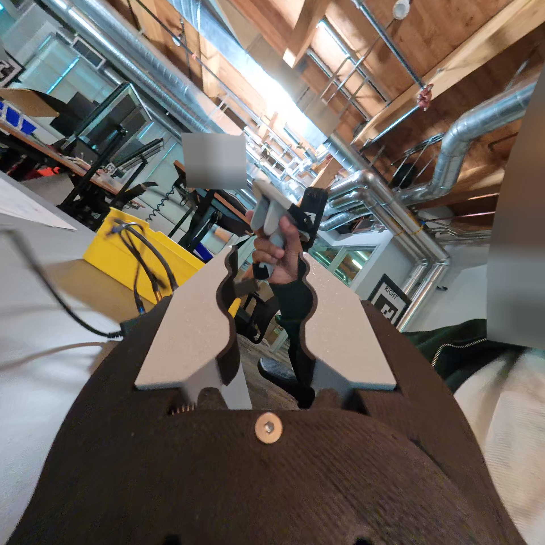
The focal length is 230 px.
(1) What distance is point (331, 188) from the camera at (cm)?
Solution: approximately 312 centimetres
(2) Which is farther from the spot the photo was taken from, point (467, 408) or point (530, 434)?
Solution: point (467, 408)
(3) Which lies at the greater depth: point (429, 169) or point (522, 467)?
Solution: point (429, 169)
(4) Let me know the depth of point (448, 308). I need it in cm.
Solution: approximately 265 centimetres
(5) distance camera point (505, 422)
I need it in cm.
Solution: approximately 22 centimetres
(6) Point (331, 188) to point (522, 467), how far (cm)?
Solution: approximately 326 centimetres
